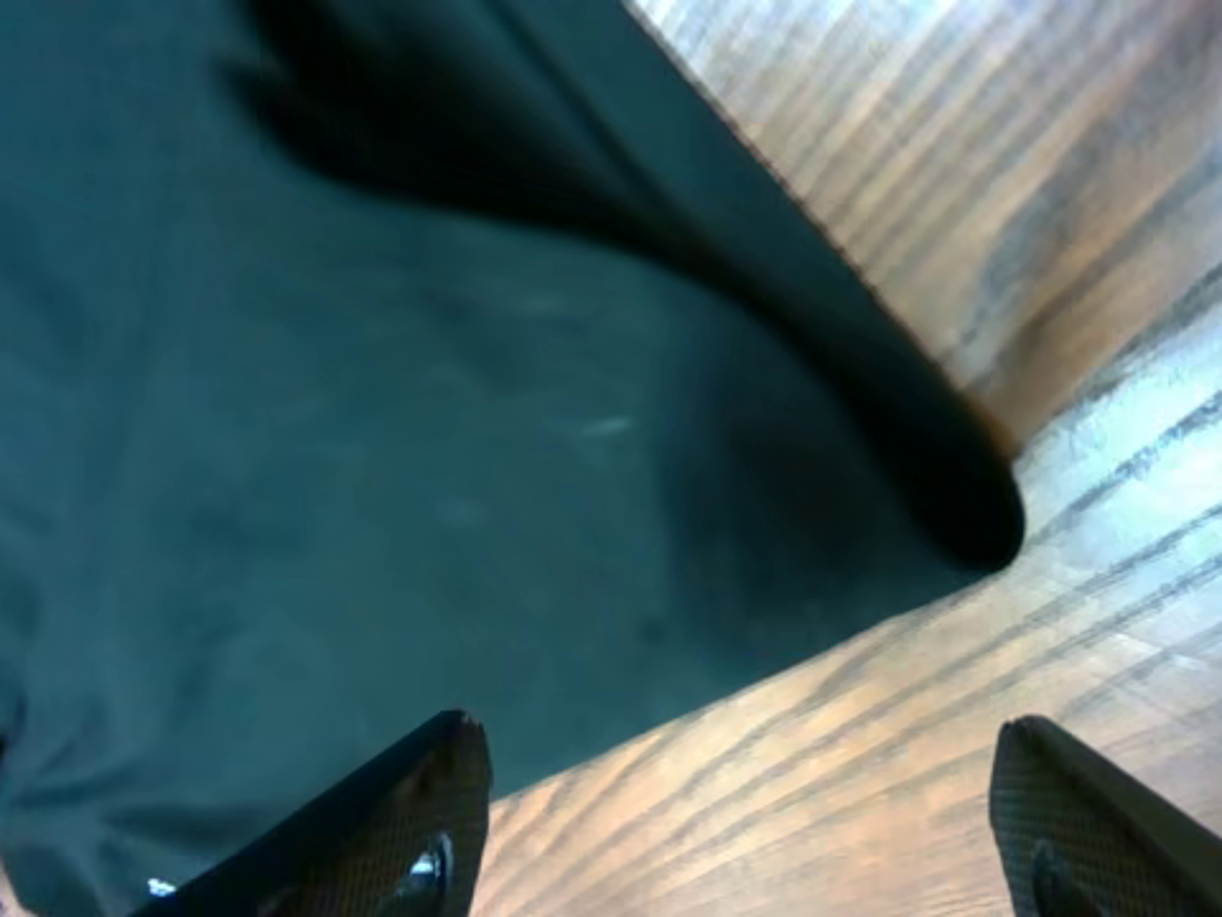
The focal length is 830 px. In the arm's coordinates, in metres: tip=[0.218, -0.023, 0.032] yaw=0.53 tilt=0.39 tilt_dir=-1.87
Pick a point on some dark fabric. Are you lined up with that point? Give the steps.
Dark fabric: at (426, 434)
Where the gripper would land: (820, 518)
Gap right in the picture ~ -0.070 m
Gap up in the picture ~ -0.001 m
Picture right, in the arm's axes = (cos(yaw), sin(yaw)) = (cos(0.53), sin(0.53)) = (0.863, 0.506)
Picture up, in the arm's axes = (-sin(yaw), cos(yaw)) = (-0.506, 0.863)
Move = gap right * picture right + gap up * picture up = -0.070 * (0.863, 0.506) + (-0.001) * (-0.506, 0.863) = (-0.060, -0.036) m
Goal = tip + move = (0.218, -0.023) + (-0.060, -0.036) = (0.158, -0.059) m
Length of the move = sqrt((-0.060)**2 + (-0.036)**2) = 0.070 m
Lined up (within 0.02 m)? 0.070 >= 0.02, so no
